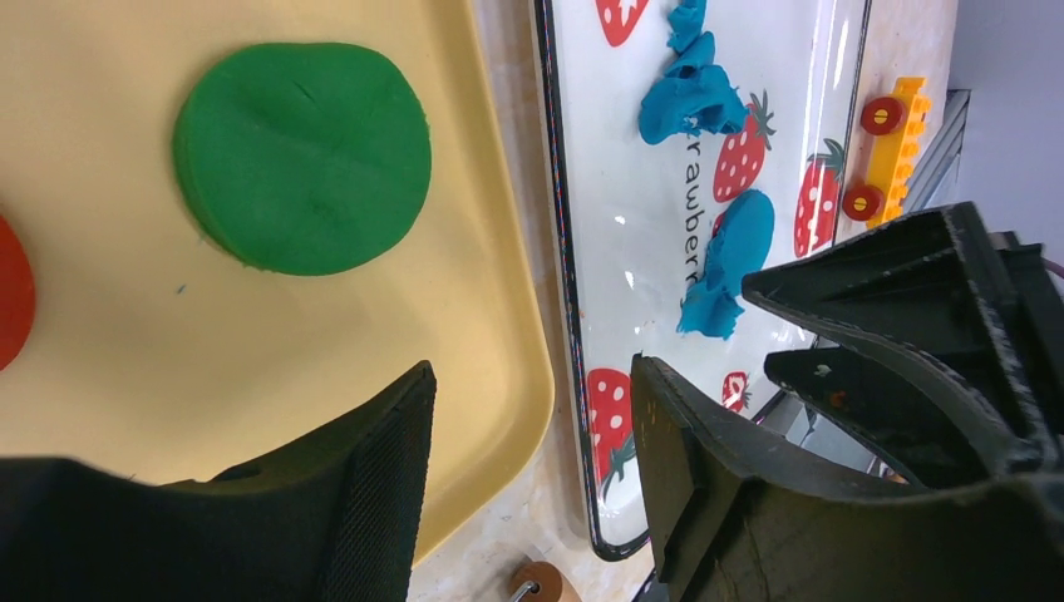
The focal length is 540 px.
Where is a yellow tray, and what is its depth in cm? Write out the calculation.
Pixel: (193, 356)
Opposite edges: (37, 279), (530, 279)
Apparent size = 530 − 37 = 493 px
Real size ≈ 13.0 cm
Distance = focal length × real size ÷ apparent size = 540 × 13.0 ÷ 493 = 14.2 cm
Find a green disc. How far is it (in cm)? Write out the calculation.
Pixel: (304, 153)
Opposite edges: (176, 162), (431, 156)
Apparent size = √((431 − 176)² + (162 − 156)²) = 255 px
Real size ≈ 6.4 cm
Distance = focal length × real size ÷ apparent size = 540 × 6.4 ÷ 255 = 13.6 cm
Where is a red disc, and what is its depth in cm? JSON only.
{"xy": [16, 276], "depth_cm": 10.6}
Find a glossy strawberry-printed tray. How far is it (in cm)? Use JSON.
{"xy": [644, 195], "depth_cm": 24.0}
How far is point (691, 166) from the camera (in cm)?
26.0
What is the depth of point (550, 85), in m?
0.185
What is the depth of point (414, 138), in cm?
15.5
